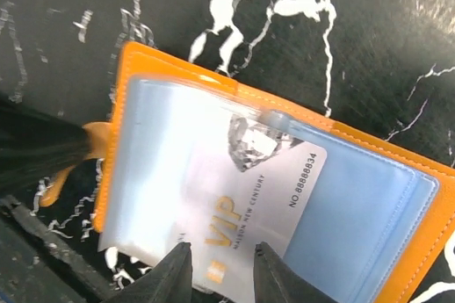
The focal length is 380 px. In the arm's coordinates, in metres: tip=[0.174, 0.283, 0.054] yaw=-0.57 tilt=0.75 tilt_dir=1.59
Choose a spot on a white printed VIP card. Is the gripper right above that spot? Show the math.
White printed VIP card: at (255, 168)
Where the gripper would land: (246, 230)
Offset right in the picture ≈ 0.004 m
Offset up in the picture ≈ 0.029 m
Picture right, in the arm's axes = (cos(yaw), sin(yaw)) = (cos(-0.57), sin(-0.57)) = (0.842, -0.540)
Picture up, in the arm's axes = (-sin(yaw), cos(yaw)) = (0.540, 0.842)
Move = offset right * picture right + offset up * picture up = 0.004 * (0.842, -0.540) + 0.029 * (0.540, 0.842) = (0.019, 0.022) m
New position = tip + move = (0.174, 0.283) + (0.019, 0.022) = (0.193, 0.305) m
Length of the move = sqrt(0.019^2 + 0.022^2) = 0.029 m
Lined up (within 0.02 m)? 0.029 >= 0.02, so no
